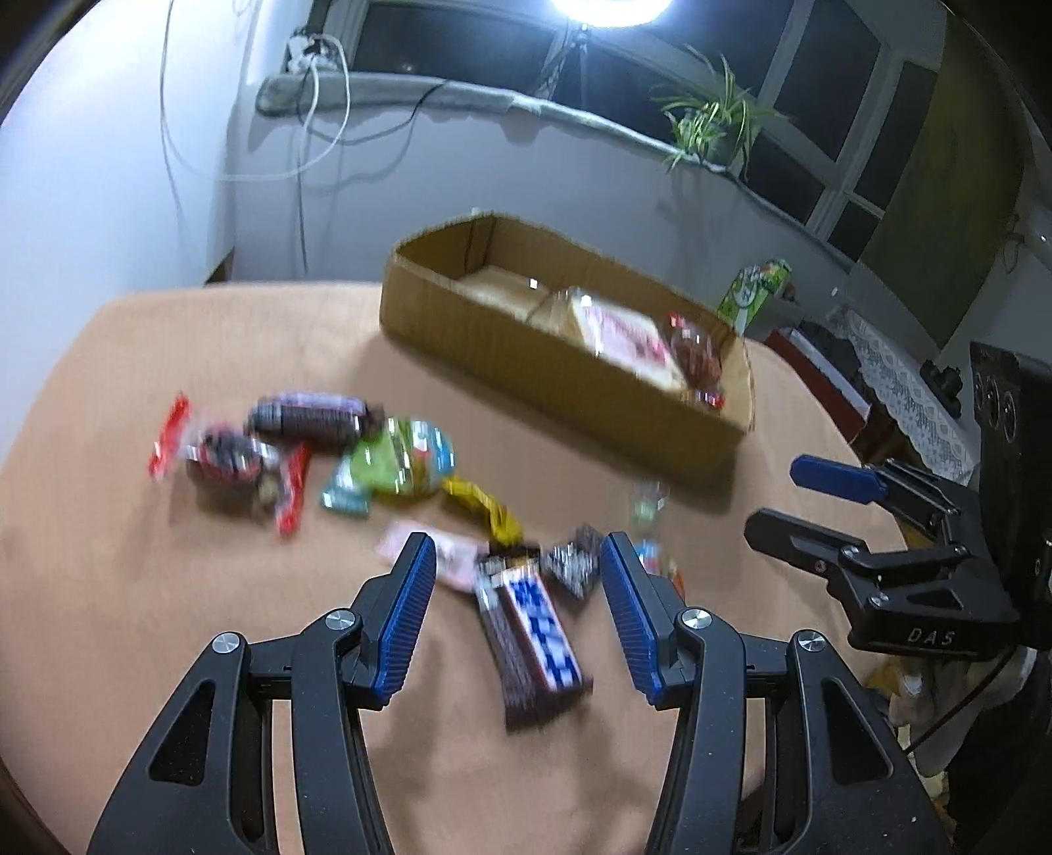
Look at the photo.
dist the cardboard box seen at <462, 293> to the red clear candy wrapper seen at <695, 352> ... 18 centimeters
